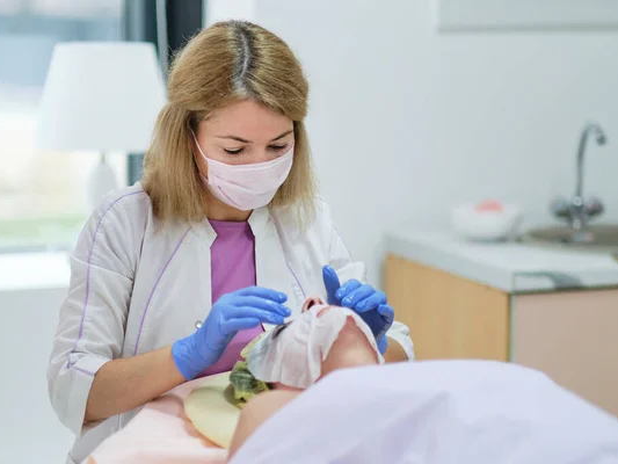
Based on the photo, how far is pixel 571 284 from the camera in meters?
2.39

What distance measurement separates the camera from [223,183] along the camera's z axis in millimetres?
1746

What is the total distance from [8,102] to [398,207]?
1.19m

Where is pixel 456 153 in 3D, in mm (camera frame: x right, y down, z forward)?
(430, -228, 2945)

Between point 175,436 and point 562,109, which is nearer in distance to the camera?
point 175,436

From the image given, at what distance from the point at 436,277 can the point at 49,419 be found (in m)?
1.06

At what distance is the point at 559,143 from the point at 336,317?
172 cm

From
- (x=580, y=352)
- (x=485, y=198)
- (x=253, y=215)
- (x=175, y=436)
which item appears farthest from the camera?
(x=485, y=198)

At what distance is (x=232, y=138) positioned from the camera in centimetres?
171

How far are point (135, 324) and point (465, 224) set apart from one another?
1.22 m

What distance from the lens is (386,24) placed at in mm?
2819

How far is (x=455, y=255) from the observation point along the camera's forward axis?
258 centimetres

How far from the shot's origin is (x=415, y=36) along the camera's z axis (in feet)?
9.35

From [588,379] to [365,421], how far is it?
1.43 m

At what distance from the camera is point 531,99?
2978mm

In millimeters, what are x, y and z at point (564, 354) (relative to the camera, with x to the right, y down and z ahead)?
(618, 296, 2441)

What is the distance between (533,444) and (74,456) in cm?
96

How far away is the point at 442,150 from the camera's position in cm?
293

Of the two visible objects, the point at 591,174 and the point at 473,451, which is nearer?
the point at 473,451

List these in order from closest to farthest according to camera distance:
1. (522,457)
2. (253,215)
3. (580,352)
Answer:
(522,457), (253,215), (580,352)

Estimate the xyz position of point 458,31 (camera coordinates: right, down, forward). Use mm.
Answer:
(428, -572, 2884)

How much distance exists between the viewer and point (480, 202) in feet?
9.67

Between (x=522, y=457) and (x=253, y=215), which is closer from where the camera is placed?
(x=522, y=457)
